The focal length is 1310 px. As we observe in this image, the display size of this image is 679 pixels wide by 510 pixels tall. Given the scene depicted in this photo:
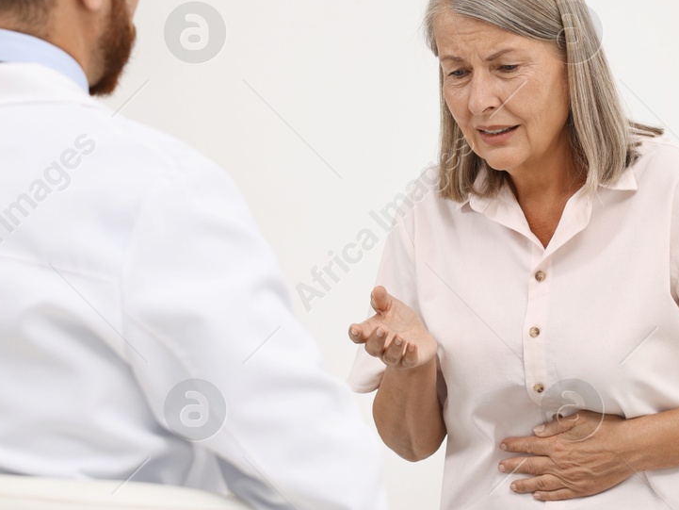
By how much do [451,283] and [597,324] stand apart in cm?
24

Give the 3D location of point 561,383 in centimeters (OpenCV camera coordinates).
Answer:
(31, 18, 183)

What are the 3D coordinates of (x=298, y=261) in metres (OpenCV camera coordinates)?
(-0.10, 0.02, 3.25)

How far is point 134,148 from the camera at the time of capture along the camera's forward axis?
3.70ft

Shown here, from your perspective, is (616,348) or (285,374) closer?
(285,374)

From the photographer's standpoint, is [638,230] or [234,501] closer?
[234,501]

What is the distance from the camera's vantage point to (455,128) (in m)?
2.02

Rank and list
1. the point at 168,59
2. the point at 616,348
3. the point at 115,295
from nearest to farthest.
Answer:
the point at 115,295
the point at 616,348
the point at 168,59

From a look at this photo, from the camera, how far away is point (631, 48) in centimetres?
332

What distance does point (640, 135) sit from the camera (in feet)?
6.43

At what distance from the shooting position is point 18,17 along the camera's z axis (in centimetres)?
126

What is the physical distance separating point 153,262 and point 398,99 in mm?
2223

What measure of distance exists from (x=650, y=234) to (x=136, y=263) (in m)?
0.94

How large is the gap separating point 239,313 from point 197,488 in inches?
8.0

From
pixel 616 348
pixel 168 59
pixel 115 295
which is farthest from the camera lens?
pixel 168 59

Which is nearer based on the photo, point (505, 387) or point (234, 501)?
point (234, 501)

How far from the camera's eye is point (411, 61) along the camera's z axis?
3260 millimetres

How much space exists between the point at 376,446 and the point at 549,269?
0.78 metres

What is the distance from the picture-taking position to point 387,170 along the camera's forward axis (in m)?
3.27

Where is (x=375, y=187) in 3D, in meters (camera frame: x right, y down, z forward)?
(0.09, -0.17, 3.27)

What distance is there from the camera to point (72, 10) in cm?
127

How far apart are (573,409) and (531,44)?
0.52 meters

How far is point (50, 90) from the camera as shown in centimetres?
118
